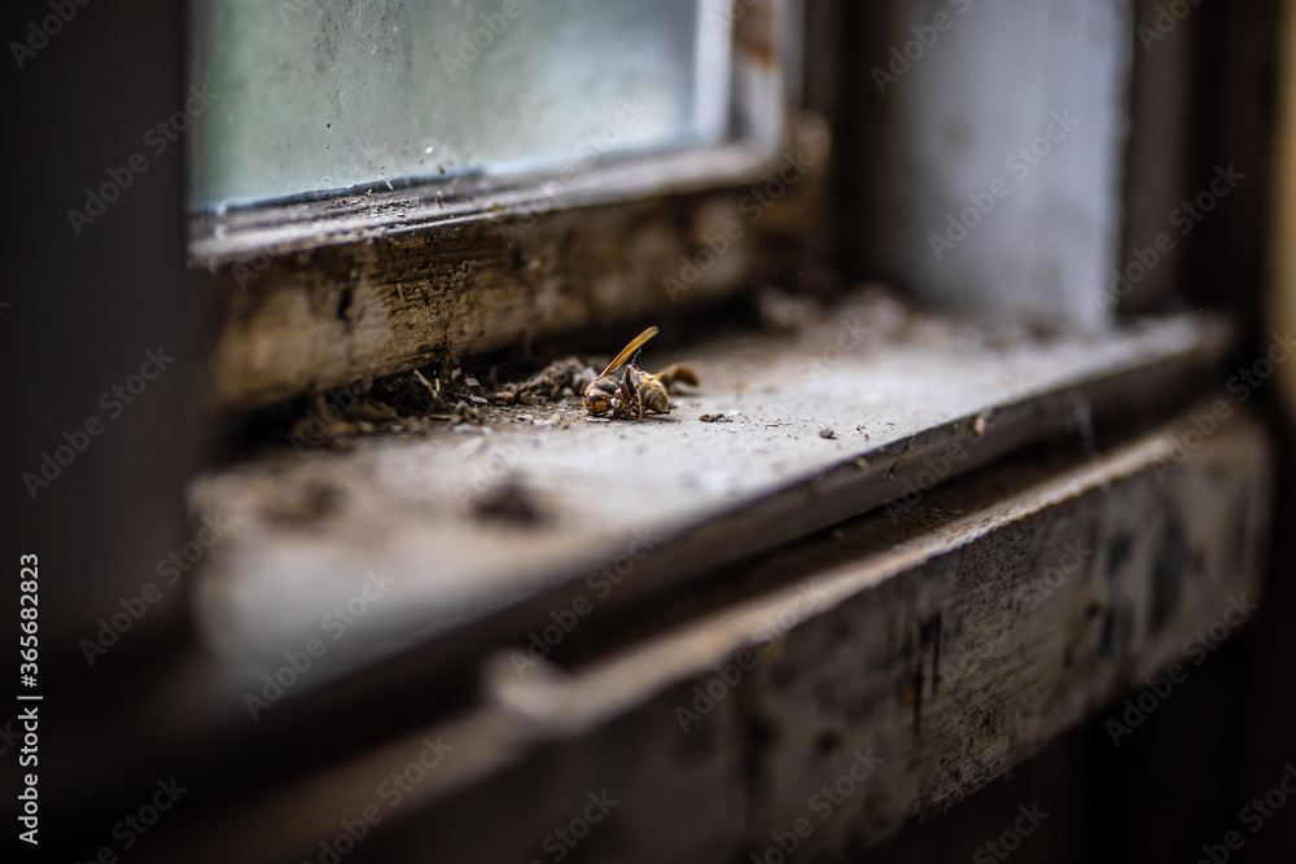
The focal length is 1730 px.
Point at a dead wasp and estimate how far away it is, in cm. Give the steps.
Location: (634, 385)
Edges: (585, 402), (691, 369)
Size in the image = √((691 - 585)² + (402 - 369)²) = 111 px
True size ≈ 2.0 cm
Distance = focal length × true size / size in the image = 1730 × 2.0 / 111 = 31.2 cm
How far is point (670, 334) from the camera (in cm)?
36.8
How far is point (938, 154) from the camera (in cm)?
40.9
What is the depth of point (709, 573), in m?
0.27
